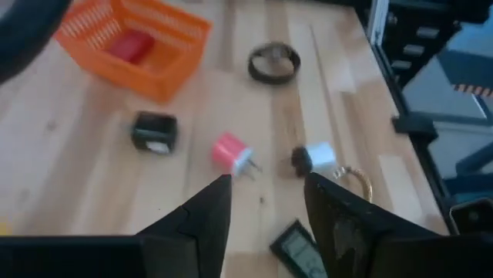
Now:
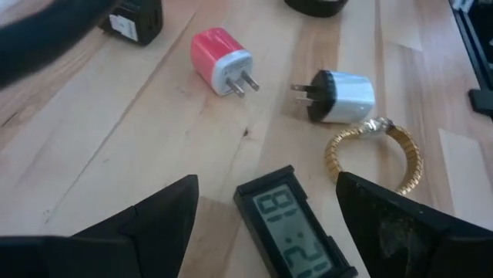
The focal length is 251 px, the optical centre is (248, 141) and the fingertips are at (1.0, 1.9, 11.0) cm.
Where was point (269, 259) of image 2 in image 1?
out of view
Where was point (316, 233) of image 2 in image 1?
[322, 256]
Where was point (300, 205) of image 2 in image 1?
[309, 242]
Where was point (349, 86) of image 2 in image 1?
[318, 154]
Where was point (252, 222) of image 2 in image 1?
[284, 259]
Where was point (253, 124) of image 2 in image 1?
[264, 193]
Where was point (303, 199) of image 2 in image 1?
[310, 237]
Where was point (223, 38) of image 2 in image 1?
[233, 142]
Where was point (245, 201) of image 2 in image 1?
[276, 246]
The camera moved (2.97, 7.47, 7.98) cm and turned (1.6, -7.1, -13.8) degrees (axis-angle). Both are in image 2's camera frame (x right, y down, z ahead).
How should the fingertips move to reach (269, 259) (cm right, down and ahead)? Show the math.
Match in image 1: out of view, so can't triangulate
Depth ≈ 11.6 cm
Right of the camera = (x − centre x) × depth ÷ focal length = (269 − 248) × 11.6 ÷ 251 = 1.0 cm
Down from the camera = (y − centre y) × depth ÷ focal length = (259 − 141) × 11.6 ÷ 251 = 5.5 cm
From the fingertips = (right, down, depth) − fingertips = (1.0, 5.5, 11.6) − (1.0, 1.9, 11.0) = (0.0, 3.6, 0.6) cm
Would the fingertips close on that exact spot? no
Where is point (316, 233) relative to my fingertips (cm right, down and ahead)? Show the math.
Match in image 1: (322, 256)
Lens distortion: small
Corrected for the turn = (322, 256) rotated by (-1.6, 7.1, 13.8) degrees = (326, 288)
Shift in y = 288 − 233 = 55 px
Pixels from centre = 288 − 141 = 147 px
Depth = (focal length × move down − pixels from centre × move ahead) ÷ shift = (251 × 7.47 − 147 × 7.98) ÷ 55 = (1874.97 − 1173.06) ÷ 55 = 701.91 ÷ 55 = 12.8 cm
Right of the camera = (x − centre x) × depth ÷ focal length = (316 − 248) × 12.8 ÷ 251 = 3.5 cm
Down from the camera = (y − centre y) × depth ÷ focal length = (233 − 141) × 12.8 ÷ 251 = 4.7 cm
From the fingertips = (right, down, depth) − fingertips = (3.5, 4.7, 12.8) − (1.0, 1.9, 11.0) = (2.5, 2.8, 1.8) cm
Would the fingertips close on that exact spot? no
